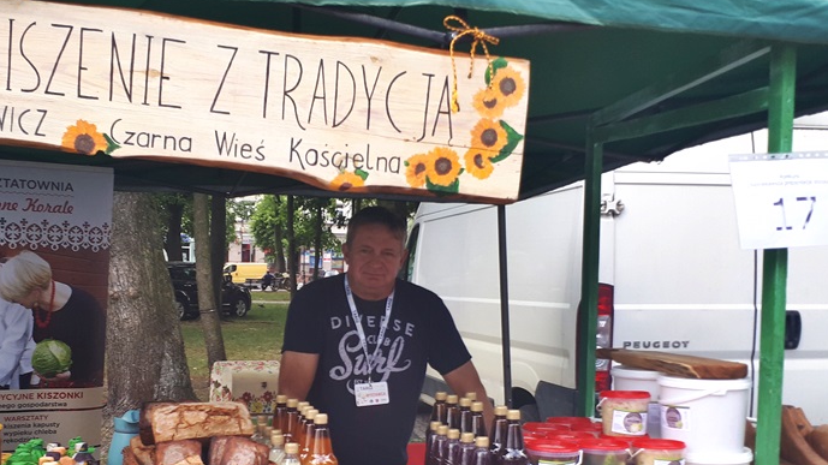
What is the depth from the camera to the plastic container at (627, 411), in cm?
239.0
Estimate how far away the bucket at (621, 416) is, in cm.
239.0
